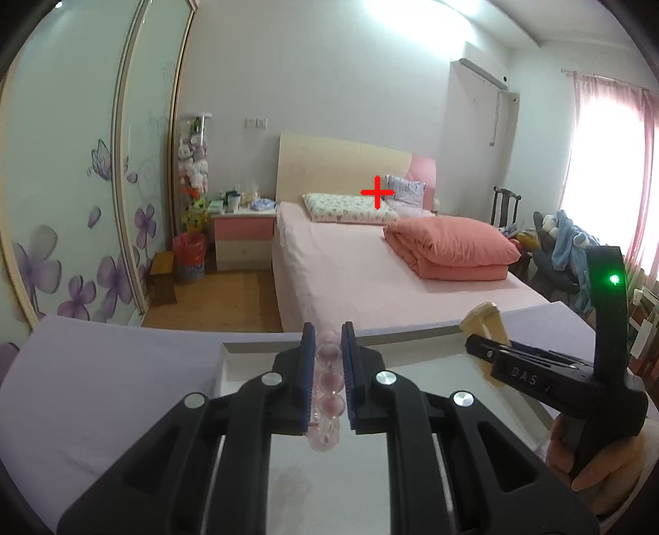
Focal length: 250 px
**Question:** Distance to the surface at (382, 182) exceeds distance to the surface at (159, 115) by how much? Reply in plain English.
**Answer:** About 0.90 m further away.

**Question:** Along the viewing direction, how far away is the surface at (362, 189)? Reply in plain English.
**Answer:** The depth is 2.08 m.

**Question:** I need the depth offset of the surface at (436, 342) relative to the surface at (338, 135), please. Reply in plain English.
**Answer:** Just about -1.60 m.

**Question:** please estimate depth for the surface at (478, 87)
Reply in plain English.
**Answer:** It's about 1.89 m away.

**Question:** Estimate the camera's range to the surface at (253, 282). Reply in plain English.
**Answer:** I'd estimate 1.73 m.

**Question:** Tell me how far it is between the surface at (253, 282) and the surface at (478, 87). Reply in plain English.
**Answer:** About 3.04 m, straight-line.

